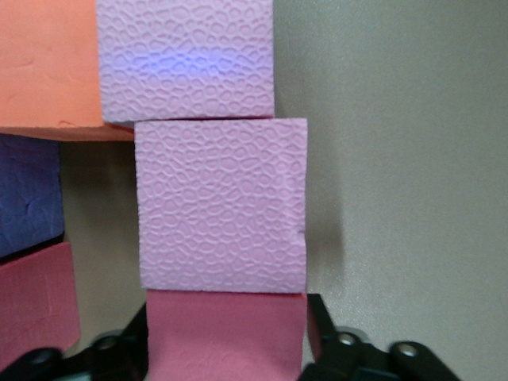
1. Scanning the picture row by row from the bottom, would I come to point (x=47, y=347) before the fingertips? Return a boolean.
True
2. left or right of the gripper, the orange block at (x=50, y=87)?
left
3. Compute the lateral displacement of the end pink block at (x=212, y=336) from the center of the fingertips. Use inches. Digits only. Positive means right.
-0.2
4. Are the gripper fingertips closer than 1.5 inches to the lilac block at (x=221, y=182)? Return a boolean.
False
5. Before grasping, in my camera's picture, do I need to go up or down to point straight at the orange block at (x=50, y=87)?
up
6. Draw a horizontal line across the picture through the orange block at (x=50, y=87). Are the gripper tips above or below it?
Below
